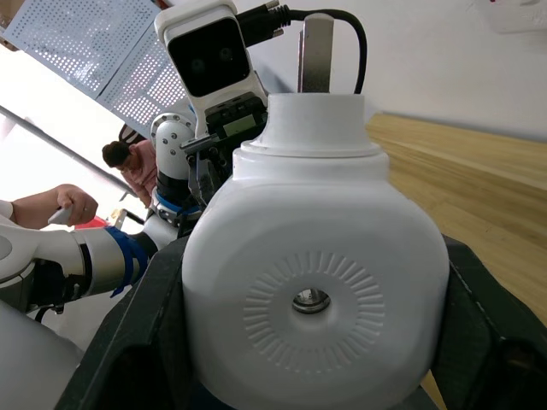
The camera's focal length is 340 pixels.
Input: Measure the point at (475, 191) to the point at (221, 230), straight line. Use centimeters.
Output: 46.4 centimeters
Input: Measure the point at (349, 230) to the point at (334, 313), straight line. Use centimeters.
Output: 2.0 centimeters
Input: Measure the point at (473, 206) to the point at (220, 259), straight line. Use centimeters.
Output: 45.2 centimeters
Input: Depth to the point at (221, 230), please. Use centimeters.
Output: 6.6 centimeters
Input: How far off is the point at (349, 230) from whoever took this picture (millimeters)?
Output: 66 millimeters
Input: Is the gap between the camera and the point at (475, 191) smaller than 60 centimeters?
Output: Yes
